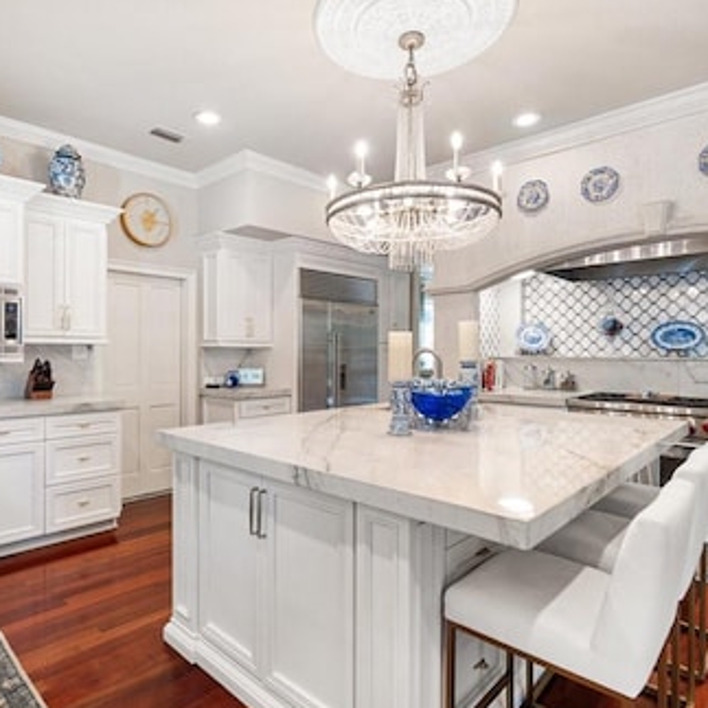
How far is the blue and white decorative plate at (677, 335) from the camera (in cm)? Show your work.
Edges: (650, 337), (705, 337)
Physical size ≈ 40.8 cm
Size in the image = 705 - 650 = 55 px
Focal length ≈ 530 px
Depth = focal length * physical size / size in the image = 530 * 40.8 / 55 = 393.2 cm
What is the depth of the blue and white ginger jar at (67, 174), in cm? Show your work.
Edges: (67, 144), (67, 197)
Physical size ≈ 37.3 cm
Size in the image = 197 - 144 = 53 px
Depth = focal length * physical size / size in the image = 530 * 37.3 / 53 = 373.0 cm
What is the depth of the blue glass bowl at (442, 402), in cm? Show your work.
Edges: (410, 399), (473, 400)
Physical size ≈ 27.5 cm
Size in the image = sqrt((473 - 410)^2 + (400 - 399)^2) = 63 px
Depth = focal length * physical size / size in the image = 530 * 27.5 / 63 = 231.3 cm
